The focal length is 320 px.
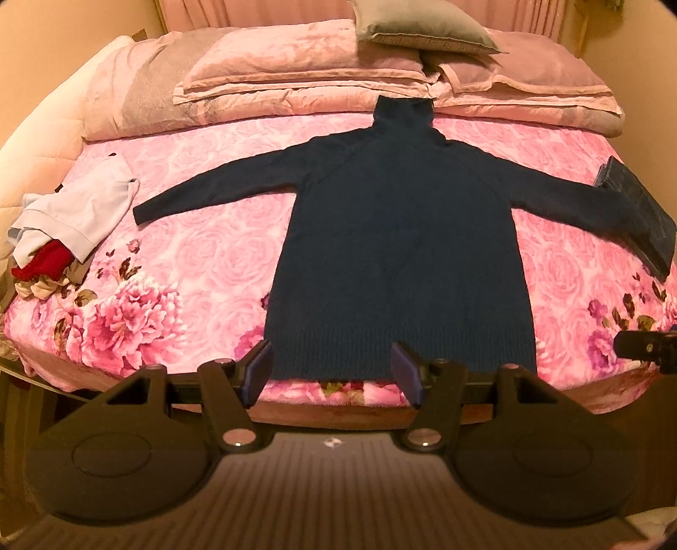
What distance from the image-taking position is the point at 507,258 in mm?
518

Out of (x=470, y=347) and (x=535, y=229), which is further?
(x=535, y=229)

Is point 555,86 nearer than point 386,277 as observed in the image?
No

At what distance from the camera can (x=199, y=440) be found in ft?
0.18

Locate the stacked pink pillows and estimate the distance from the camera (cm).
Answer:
(295, 71), 72.7 cm

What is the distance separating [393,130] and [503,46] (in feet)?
1.90

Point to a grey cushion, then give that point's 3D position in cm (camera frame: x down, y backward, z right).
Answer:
(418, 25), at (-62.8, -60.6, 22.3)

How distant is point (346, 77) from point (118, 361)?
858 mm

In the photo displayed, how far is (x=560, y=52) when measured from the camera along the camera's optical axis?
716mm

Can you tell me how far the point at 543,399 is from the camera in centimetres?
6.8

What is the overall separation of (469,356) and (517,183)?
0.43 metres

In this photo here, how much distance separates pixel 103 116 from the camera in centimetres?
81.4

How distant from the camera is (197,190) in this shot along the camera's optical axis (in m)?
0.67

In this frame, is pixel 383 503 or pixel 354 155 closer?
pixel 383 503

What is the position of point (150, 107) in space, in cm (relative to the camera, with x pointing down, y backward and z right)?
(-52.2, -78.9, -58.0)

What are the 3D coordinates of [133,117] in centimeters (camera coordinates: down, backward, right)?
(-50.8, -80.5, -66.0)

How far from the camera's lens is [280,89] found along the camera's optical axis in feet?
2.50

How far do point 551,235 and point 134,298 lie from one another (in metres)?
0.88

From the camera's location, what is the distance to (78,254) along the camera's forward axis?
22.64 inches
